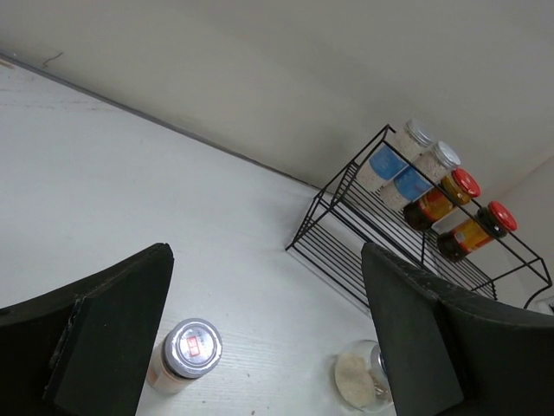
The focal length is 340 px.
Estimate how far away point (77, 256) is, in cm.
43.6
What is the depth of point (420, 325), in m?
0.09
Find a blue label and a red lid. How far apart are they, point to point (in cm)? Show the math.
Blue label: at (385, 162), depth ≈ 62.0 cm
Red lid: at (500, 212), depth ≈ 61.2 cm
Difference in the image plane ≈ 22.9 cm
Depth difference = 62.0 - 61.2 = 0.8 cm
Straight-line distance = √(difference in the image plane² + depth difference²) = √(22.9² + 0.8²) = 22.9 cm
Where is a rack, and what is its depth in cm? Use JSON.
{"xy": [314, 238], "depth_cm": 71.7}
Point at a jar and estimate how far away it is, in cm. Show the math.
Position in the image: (470, 236)
Edges: (468, 218), (483, 246)
Apparent size = √((483 - 468)² + (246 - 218)²) = 32 px
Real size ≈ 5.7 cm
Distance from the camera = focal length × real size / apparent size = 340 × 5.7 / 32 = 60.6 cm
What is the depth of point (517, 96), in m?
0.71
